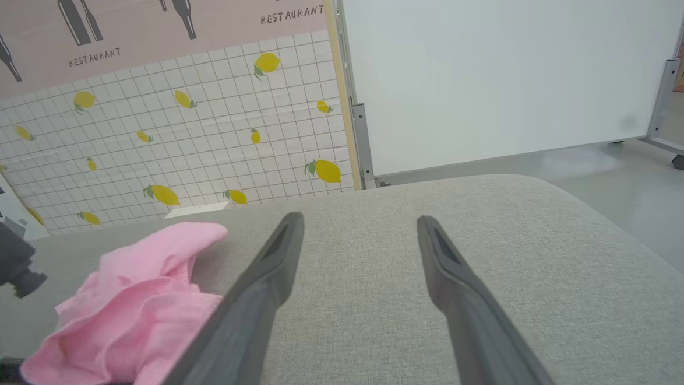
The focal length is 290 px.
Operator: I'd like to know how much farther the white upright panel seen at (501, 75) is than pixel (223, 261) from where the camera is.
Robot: 58.8 cm
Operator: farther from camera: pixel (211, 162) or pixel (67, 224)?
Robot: pixel (67, 224)
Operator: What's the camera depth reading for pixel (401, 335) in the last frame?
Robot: 22.2 cm
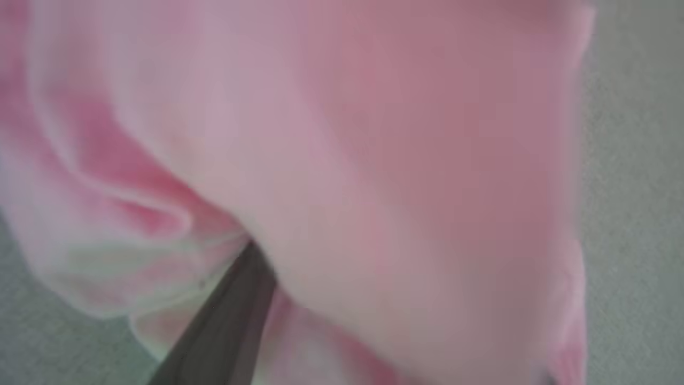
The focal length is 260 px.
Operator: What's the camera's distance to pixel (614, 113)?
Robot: 11.3 cm
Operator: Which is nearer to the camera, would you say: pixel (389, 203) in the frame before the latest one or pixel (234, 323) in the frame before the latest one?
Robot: pixel (234, 323) in the frame before the latest one
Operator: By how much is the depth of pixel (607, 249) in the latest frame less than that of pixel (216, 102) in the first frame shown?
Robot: 76.2 cm
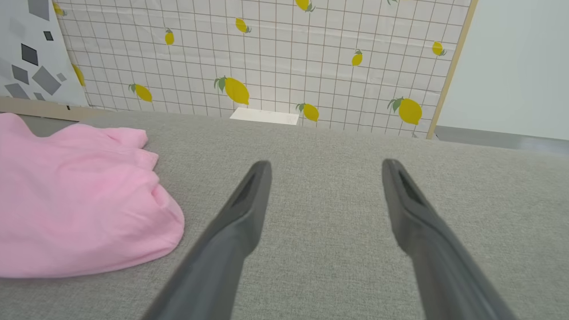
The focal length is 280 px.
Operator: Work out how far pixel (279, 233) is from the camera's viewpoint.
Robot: 25.8 cm
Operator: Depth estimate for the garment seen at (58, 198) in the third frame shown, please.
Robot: 22.5 cm
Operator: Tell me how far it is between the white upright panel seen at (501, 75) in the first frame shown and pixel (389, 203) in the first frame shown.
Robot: 80.6 cm
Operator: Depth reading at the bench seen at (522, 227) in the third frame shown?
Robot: 26.2 cm
